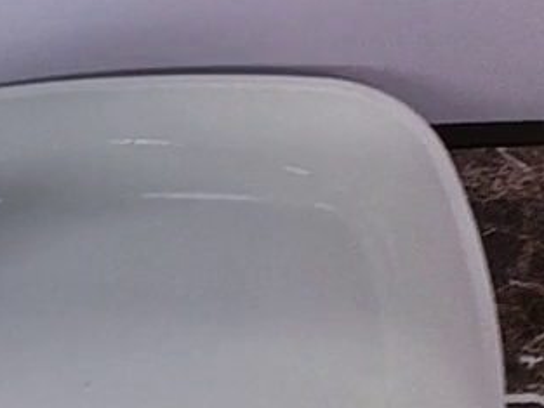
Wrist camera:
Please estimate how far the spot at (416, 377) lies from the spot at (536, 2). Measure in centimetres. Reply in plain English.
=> The spot at (536, 2) lies at a distance from the spot at (416, 377) of about 23.0 cm.
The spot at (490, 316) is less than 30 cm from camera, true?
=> yes
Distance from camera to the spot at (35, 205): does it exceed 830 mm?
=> no
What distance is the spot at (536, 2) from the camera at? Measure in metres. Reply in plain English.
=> The depth of the spot at (536, 2) is 0.330 m.
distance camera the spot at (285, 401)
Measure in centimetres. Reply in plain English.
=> The spot at (285, 401) is at a depth of 28.2 cm.
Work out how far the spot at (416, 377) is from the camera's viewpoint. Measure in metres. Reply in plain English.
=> The z-distance from the camera to the spot at (416, 377) is 0.276 m.
